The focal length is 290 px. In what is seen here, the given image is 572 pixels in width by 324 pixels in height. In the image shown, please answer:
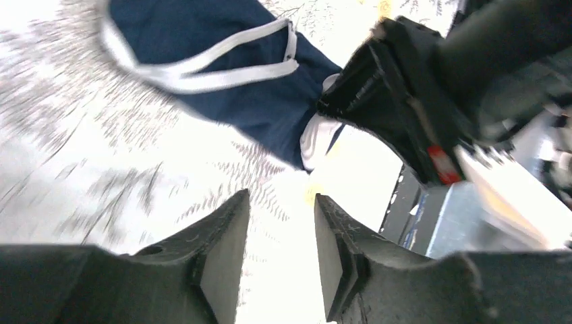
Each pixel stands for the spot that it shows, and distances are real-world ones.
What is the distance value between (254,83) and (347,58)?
10.1 cm

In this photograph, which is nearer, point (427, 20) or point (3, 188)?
point (3, 188)

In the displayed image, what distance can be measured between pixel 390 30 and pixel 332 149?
13.1 centimetres

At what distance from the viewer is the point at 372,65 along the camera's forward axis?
0.189 m

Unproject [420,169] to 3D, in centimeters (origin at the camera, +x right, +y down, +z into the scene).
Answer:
(7.5, 0.2, 16.2)

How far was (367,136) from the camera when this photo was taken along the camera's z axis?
0.970ft

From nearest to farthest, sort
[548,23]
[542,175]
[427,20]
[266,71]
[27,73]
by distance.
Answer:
1. [548,23]
2. [27,73]
3. [266,71]
4. [427,20]
5. [542,175]

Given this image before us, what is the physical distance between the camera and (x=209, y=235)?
0.088 metres

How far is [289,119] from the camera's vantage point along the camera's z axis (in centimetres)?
22.9

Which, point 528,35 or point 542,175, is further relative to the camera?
point 542,175

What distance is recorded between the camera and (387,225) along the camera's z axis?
34.2 centimetres

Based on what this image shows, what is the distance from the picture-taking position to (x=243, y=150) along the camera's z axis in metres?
0.216

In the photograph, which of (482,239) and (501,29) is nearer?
(501,29)

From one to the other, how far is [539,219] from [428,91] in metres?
0.080

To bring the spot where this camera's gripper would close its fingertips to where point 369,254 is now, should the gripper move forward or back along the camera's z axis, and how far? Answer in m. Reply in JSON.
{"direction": "back", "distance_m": 0.077}

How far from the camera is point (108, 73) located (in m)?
0.160

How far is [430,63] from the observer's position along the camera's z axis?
14.8cm

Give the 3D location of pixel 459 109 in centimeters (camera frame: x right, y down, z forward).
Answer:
(8.7, -2.8, 14.5)

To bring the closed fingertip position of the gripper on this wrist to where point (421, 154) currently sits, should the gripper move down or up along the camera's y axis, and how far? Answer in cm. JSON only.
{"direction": "up", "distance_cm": 2.4}

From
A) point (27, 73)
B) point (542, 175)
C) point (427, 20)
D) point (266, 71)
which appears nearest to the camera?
point (27, 73)

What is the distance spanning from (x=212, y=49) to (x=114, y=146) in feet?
0.279

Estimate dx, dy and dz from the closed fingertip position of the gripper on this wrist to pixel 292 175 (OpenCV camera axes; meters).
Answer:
(0.006, -0.010, 0.097)

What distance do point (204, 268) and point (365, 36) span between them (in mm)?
268

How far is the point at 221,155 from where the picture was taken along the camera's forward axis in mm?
207

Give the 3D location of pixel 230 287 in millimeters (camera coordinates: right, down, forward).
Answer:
(-18, 39, 92)

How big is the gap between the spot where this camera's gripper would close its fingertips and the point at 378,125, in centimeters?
8.7

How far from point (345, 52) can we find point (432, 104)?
135 millimetres
